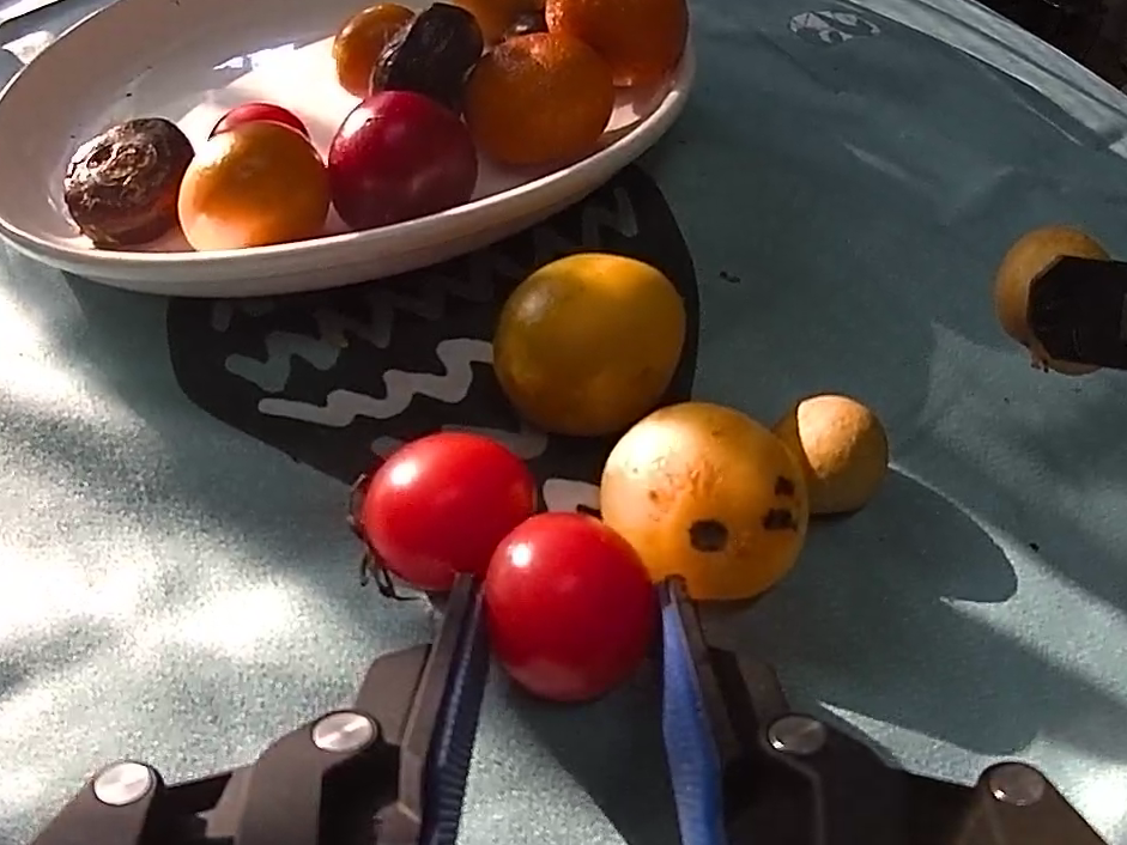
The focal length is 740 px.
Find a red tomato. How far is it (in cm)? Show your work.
Position in the image: (569, 596)
Edge pixels: (502, 542), (631, 672)
Size in the image = √((631 - 502)² + (672 - 542)²) = 183 px
Actual size ≈ 3.0 cm
Depth = focal length × actual size / size in the image = 740 × 3.0 / 183 = 12.1 cm
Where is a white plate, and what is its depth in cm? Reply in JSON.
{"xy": [237, 29], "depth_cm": 27.7}
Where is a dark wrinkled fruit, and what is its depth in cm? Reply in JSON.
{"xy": [430, 61], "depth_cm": 19.2}
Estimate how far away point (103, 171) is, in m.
0.17
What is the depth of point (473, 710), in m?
0.10
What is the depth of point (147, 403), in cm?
15.8
